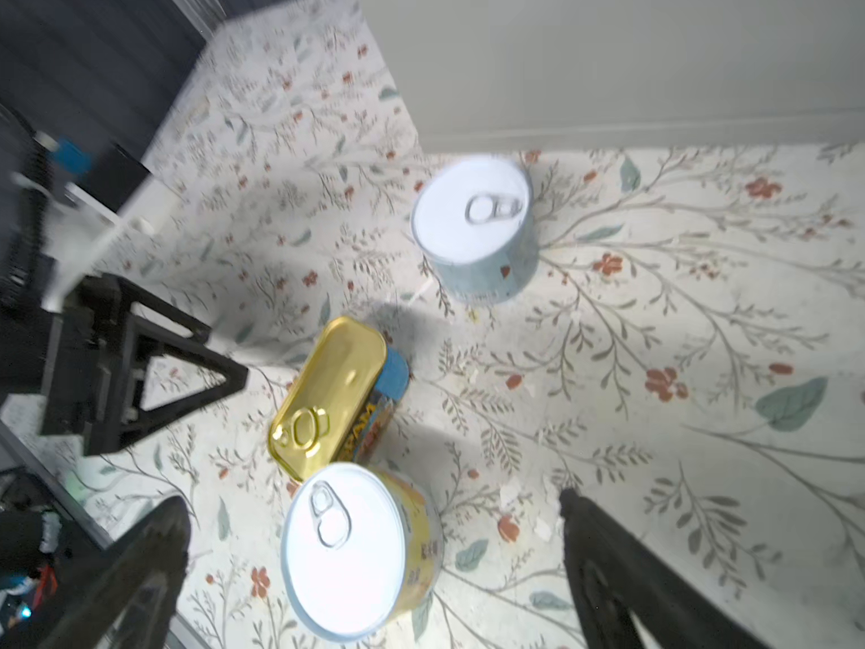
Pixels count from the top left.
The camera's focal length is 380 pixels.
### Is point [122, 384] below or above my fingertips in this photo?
Above

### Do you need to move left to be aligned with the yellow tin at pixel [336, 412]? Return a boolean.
True

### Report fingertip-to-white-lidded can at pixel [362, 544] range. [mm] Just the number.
118

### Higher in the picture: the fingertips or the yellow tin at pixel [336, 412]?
The yellow tin at pixel [336, 412]

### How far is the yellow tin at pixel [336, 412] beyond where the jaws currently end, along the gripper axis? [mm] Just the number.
125

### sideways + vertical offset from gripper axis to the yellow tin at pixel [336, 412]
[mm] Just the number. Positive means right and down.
(-24, 80)

